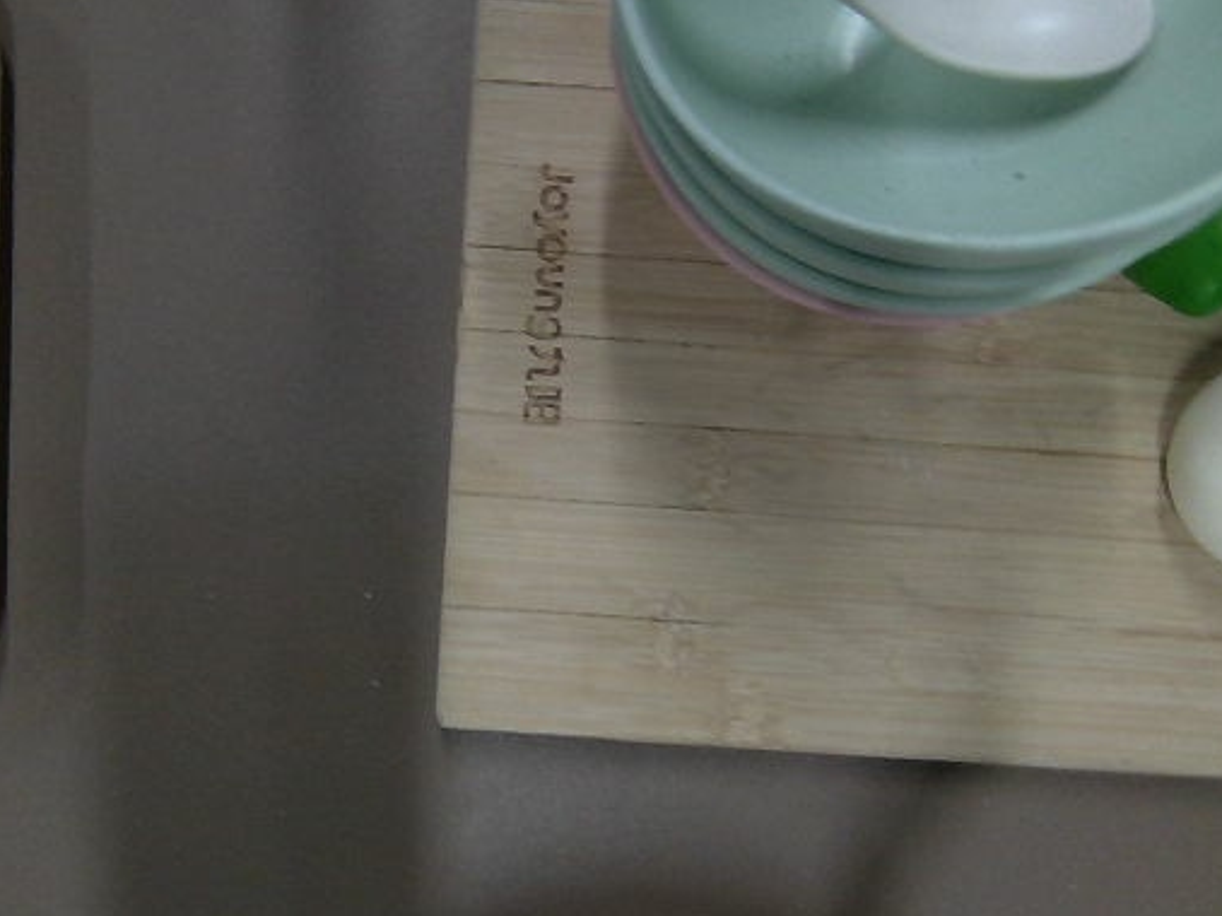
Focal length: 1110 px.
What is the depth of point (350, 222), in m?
0.306
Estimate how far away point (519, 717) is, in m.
0.301
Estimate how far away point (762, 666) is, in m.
0.296
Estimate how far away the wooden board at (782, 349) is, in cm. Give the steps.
Real span ~ 19.7 cm
Opposite edges: (461, 329), (1202, 376)
Span in pixels = sqrt((1202 - 461)**2 + (376 - 329)**2) = 742 px
Depth = focal length * real span / span in pixels = 1110 * 19.7 / 742 = 29.5 cm
